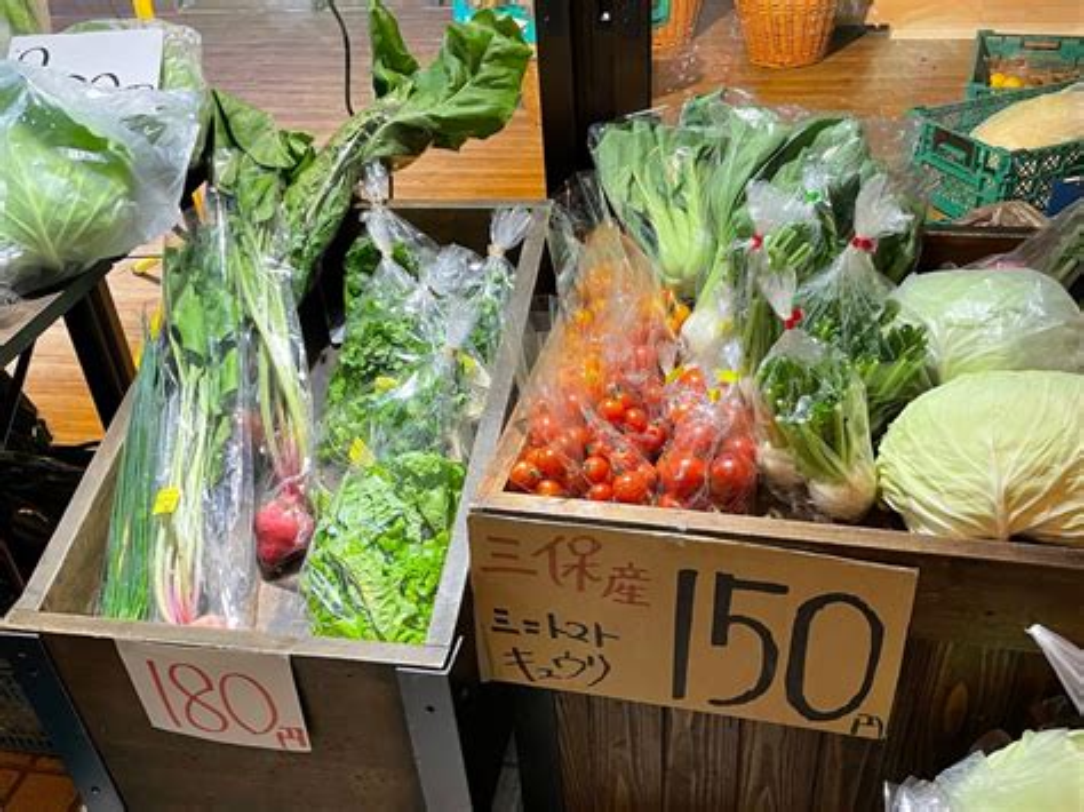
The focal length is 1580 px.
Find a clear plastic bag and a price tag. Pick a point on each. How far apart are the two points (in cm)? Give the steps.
Clear plastic bag: at (870, 309), depth ≈ 150.3 cm
Price tag: at (689, 621), depth ≈ 139.6 cm
Gap in the image plane ≈ 33.6 cm
Depth gap = 150.3 − 139.6 = 10.7 cm
Total distance = √(gap in the image plane² + depth gap²) = √(33.6² + 10.7²) = 35.3 cm
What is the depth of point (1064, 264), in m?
1.578
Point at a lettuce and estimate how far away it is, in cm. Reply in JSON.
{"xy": [383, 550], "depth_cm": 150.9}
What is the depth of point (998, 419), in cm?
135.3
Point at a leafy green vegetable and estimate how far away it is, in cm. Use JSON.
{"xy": [136, 497], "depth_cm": 158.2}
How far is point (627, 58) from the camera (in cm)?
176.1
